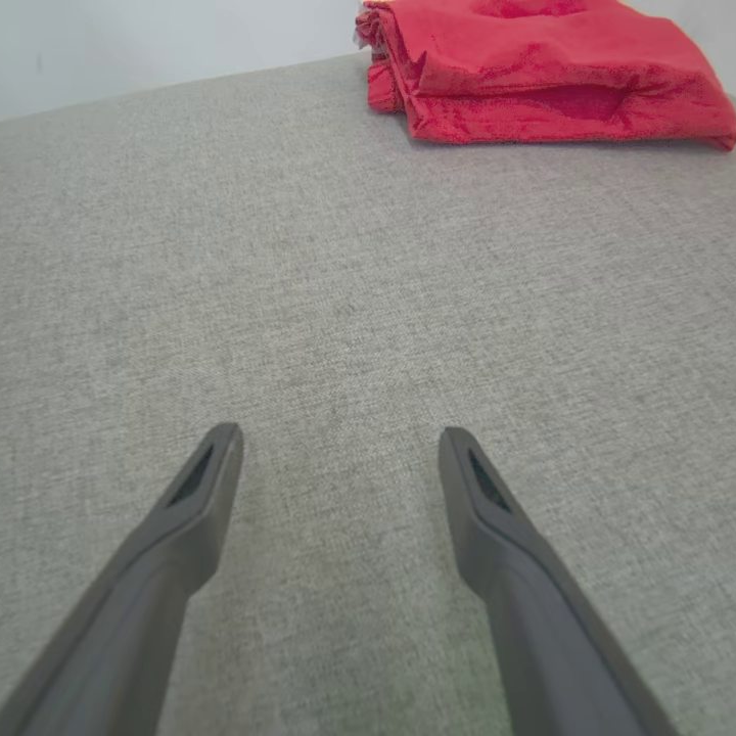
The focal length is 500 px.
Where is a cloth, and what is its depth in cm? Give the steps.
Location: (503, 70)
Edge pixels: (370, 67), (713, 75)
Size in pixels = √((713 − 370)² + (75 − 67)²) = 343 px
True size ≈ 14.6 cm
Distance from the camera = focal length × true size ÷ size in pixels = 500 × 14.6 ÷ 343 = 21.3 cm
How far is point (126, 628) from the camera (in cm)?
6.5
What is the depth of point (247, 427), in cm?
13.2
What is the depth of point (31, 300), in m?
0.164
